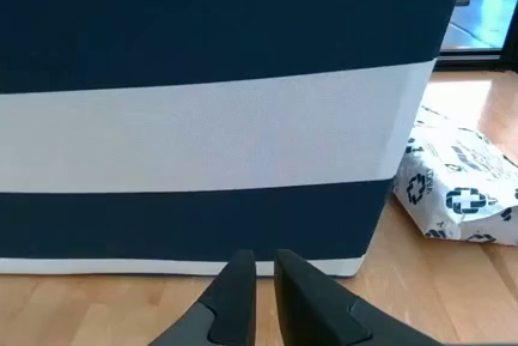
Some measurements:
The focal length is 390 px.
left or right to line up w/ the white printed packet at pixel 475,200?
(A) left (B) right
B
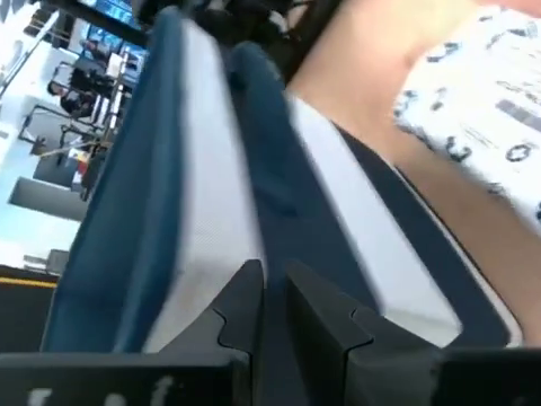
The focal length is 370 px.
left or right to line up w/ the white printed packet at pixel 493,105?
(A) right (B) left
A
